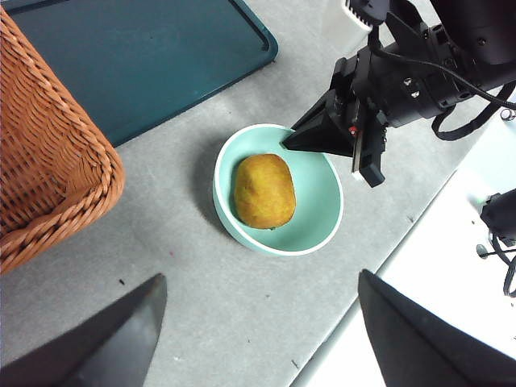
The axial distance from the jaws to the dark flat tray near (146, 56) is 28.4 centimetres.
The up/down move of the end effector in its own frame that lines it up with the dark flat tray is 7.1 centimetres up.
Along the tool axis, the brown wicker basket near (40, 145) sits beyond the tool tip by 16.7 centimetres.
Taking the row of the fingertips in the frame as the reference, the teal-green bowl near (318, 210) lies above it.
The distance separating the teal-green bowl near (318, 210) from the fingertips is 22.8 centimetres.
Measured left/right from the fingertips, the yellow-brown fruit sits 0.1 centimetres left.
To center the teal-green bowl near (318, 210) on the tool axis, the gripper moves 5.1 centimetres right and 6.4 centimetres down.
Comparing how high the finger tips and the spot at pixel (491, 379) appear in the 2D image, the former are higher.
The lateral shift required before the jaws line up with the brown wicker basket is 16.9 centimetres left.
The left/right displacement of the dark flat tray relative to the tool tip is 11.8 centimetres left.
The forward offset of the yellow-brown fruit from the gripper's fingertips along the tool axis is 18.8 centimetres.
